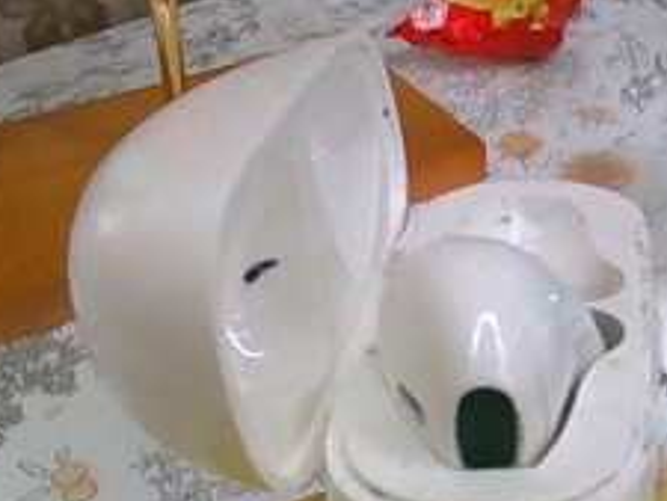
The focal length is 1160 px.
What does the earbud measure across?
0.013 m
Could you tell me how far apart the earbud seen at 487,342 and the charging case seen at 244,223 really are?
0.016 m
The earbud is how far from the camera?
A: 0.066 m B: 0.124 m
A
